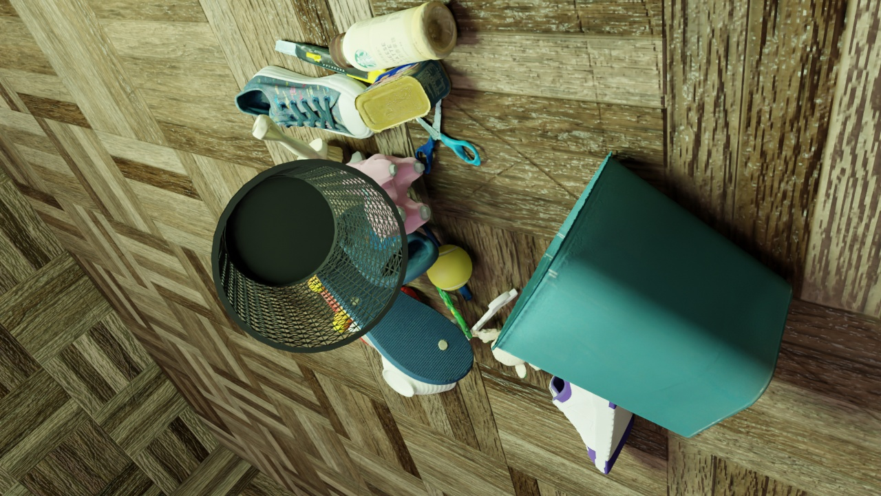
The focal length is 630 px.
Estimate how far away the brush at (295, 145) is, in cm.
81.4
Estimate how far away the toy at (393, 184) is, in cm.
85.6
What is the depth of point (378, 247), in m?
0.881
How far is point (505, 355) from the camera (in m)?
0.933
